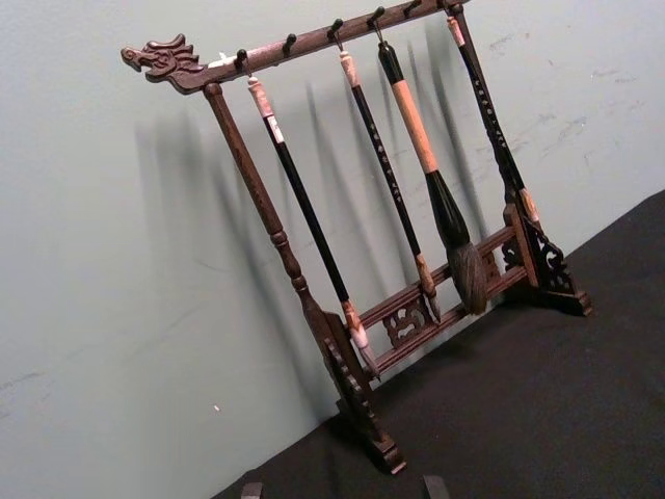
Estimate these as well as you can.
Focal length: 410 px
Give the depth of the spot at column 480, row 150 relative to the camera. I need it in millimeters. 428
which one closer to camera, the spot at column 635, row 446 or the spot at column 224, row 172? spot at column 635, row 446
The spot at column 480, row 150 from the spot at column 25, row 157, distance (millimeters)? 407
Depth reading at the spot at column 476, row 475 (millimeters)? 273
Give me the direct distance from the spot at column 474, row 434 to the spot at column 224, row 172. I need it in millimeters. 290
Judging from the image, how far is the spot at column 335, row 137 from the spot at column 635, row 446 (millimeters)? 319
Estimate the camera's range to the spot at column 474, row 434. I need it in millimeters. 301
